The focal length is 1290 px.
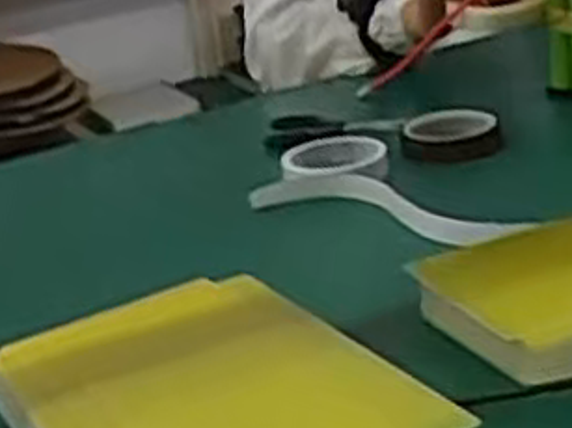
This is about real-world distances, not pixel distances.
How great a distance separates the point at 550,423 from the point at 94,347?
260 millimetres

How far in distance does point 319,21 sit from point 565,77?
265 millimetres

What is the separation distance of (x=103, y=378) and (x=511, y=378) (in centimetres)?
22.7

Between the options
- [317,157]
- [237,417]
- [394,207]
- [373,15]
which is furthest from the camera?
[373,15]

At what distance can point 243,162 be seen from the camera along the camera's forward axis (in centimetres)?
112.7

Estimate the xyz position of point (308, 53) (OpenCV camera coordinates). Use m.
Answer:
(0.024, -0.167, 1.347)

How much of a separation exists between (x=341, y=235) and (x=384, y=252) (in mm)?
55

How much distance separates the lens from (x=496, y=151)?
108.2 centimetres

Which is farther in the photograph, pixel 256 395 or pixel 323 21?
pixel 323 21

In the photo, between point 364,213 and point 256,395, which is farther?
point 364,213

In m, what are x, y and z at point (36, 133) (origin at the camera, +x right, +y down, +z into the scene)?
(-0.529, -0.171, 2.785)

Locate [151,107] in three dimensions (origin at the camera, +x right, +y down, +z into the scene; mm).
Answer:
(-296, -236, 2891)

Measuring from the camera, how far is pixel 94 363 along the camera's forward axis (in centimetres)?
72.3

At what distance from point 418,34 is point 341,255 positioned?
15.20 inches

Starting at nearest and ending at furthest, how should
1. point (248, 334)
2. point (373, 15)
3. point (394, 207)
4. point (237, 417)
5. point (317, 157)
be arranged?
point (237, 417), point (248, 334), point (394, 207), point (317, 157), point (373, 15)

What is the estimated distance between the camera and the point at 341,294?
3.077 ft

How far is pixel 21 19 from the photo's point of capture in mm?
2751

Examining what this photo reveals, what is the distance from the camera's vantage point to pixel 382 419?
24.85 inches

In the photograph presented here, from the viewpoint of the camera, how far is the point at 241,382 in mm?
685

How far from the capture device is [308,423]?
64.1 centimetres

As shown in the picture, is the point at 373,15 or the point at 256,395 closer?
the point at 256,395

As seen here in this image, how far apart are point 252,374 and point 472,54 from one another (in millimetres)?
819

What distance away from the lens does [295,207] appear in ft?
3.36
